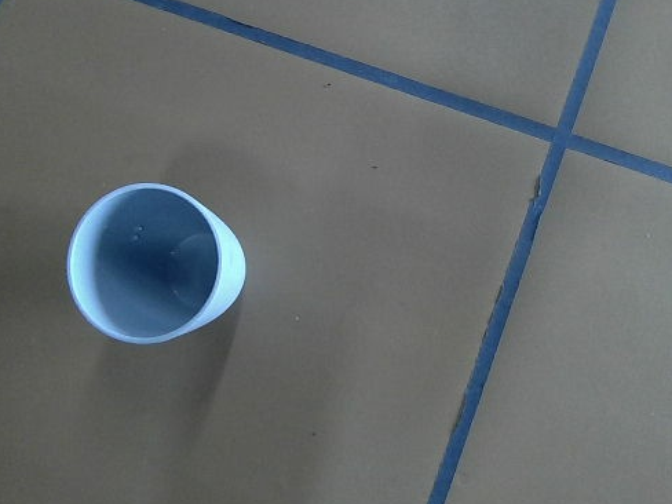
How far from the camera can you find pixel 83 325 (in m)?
0.429

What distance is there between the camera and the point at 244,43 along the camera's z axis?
1.418 ft

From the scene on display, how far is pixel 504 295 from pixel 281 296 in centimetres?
14.4

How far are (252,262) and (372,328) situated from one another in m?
0.089

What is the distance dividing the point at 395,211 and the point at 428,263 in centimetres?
4.0

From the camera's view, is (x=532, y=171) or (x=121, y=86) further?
(x=121, y=86)

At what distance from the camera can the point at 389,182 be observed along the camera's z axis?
1.371 feet

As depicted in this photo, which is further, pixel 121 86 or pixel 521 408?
pixel 121 86

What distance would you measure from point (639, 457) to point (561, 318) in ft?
0.320

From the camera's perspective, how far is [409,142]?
418mm

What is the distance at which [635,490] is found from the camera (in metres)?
0.393

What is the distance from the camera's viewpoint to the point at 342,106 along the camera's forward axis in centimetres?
42.4

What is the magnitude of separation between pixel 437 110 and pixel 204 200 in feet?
0.545

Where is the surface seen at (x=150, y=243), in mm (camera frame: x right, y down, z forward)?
(-116, -6, 406)

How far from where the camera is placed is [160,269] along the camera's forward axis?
1.376 feet

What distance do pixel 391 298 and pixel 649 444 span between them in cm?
18.4

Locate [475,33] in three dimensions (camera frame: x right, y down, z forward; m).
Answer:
(0.094, -0.147, 0.420)

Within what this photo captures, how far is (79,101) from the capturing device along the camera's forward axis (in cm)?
43.9

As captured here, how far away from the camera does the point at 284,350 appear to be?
1.367ft

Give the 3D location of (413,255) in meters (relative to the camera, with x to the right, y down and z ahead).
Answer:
(0.051, 0.002, 0.414)

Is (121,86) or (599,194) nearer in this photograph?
(599,194)
